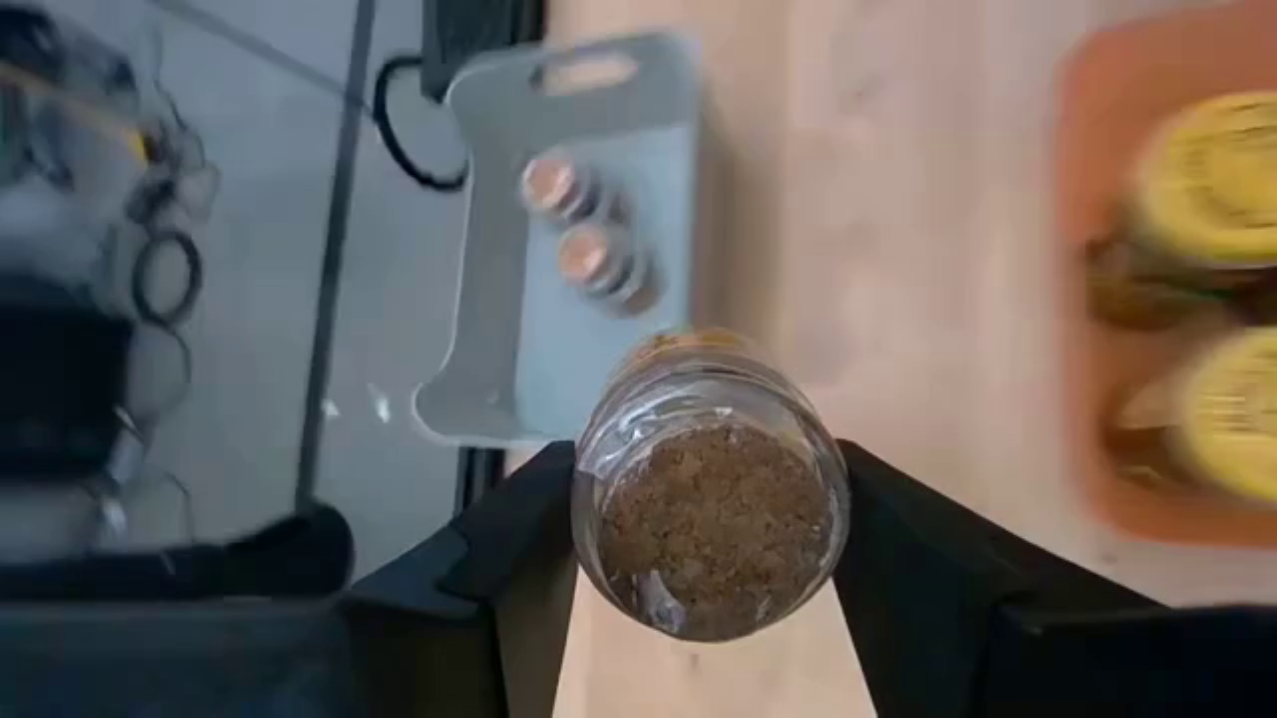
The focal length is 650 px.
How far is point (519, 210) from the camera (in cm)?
38.2
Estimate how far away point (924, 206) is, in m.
0.31
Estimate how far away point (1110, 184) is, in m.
0.28
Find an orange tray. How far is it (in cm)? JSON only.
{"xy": [1150, 66], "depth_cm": 28.1}
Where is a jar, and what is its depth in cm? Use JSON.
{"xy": [711, 497], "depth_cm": 8.3}
